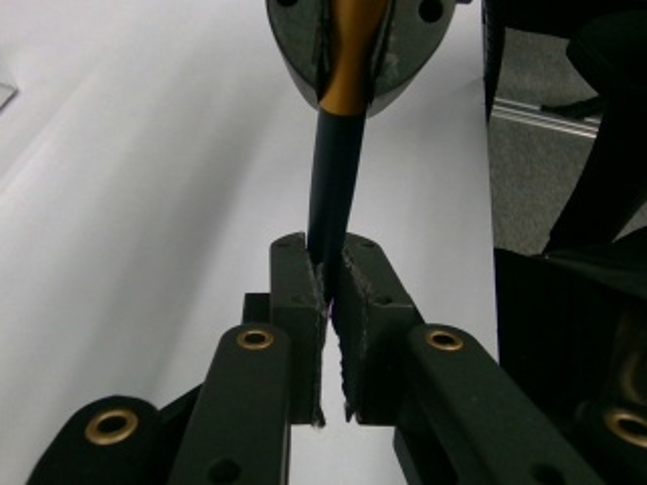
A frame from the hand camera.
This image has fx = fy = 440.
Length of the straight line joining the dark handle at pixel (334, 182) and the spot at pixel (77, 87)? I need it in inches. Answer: About 10in
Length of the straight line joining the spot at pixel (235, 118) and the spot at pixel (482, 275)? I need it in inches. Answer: About 7in
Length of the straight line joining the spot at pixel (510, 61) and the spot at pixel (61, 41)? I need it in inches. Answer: About 61in
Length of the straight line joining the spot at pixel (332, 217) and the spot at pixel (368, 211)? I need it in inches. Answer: About 6in
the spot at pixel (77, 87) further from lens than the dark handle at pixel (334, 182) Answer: Yes
